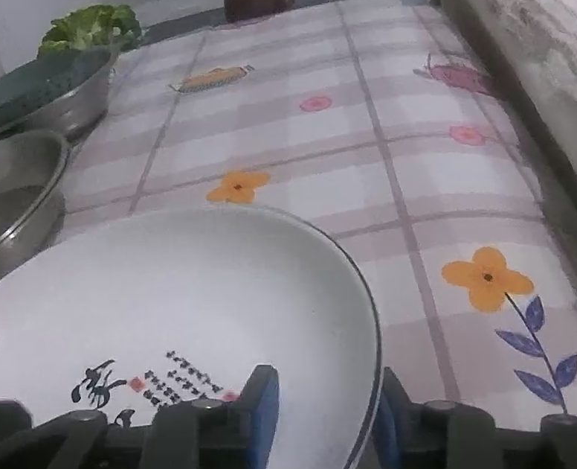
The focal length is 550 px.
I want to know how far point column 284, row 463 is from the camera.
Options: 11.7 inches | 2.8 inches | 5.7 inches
5.7 inches
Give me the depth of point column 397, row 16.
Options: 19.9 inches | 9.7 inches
19.9 inches
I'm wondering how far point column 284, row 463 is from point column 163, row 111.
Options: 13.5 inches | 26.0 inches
13.5 inches
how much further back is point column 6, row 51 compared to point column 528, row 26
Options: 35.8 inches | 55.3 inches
55.3 inches
